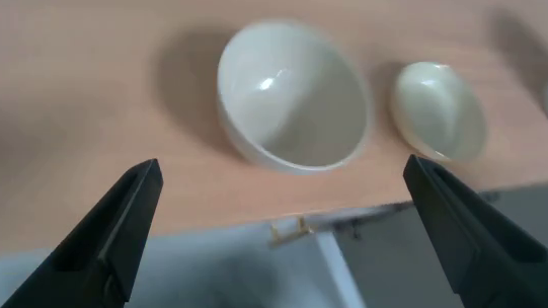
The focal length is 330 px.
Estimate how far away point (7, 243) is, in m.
0.222
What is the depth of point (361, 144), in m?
0.281
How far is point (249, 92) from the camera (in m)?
0.329
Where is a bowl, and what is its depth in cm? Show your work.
Location: (438, 117)
Endpoints: (400, 73), (477, 155)
Apparent span = √((477 − 400)² + (155 − 73)²) = 112 px
Actual span ≈ 14.2 cm
Depth = focal length × actual span ÷ apparent span = 330 × 14.2 ÷ 112 = 41.8 cm
